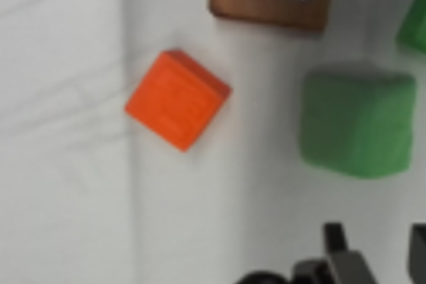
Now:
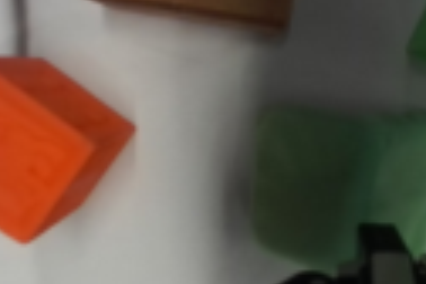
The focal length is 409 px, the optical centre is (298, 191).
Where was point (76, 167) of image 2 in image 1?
[211, 109]
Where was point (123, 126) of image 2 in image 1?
[226, 88]
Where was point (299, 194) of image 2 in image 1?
[330, 127]
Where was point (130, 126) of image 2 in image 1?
[229, 88]
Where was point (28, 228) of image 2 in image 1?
[185, 142]
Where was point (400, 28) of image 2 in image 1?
[392, 26]
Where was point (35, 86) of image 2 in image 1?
[188, 66]
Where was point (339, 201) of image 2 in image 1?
[353, 129]
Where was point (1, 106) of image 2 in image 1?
[176, 77]
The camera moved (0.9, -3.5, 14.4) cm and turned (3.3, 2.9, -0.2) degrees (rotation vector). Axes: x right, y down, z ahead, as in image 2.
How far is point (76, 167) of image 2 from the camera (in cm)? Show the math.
Match in image 1: (211, 109)
Lens distortion: small
With the camera's turn undone = (211, 109) rotated by (-3.3, -2.9, 0.2) degrees = (190, 132)
Shift in x = 190 − 76 = 114 px
Pixels from centre = 190 − 298 = -108 px
Depth = (focal length × move right − pixels from centre × move ahead) ÷ shift = (409 × 0.9 − (-108) × 14.4) ÷ 114 = (368.1 − (-1555.2)) ÷ 114 = 1923.3 ÷ 114 = 16.9 cm
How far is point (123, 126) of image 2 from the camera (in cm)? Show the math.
Match in image 1: (226, 88)
Lens distortion: small
With the camera's turn undone = (226, 88) rotated by (-3.3, -2.9, 0.2) degrees = (206, 112)
Shift in x = 206 − 123 = 83 px
Pixels from centre = 206 − 298 = -92 px
Depth = (focal length × move right − pixels from centre × move ahead) ÷ shift = (409 × 0.9 − (-92) × 14.4) ÷ 83 = (368.1 − (-1324.8)) ÷ 83 = 1692.9 ÷ 83 = 20.4 cm
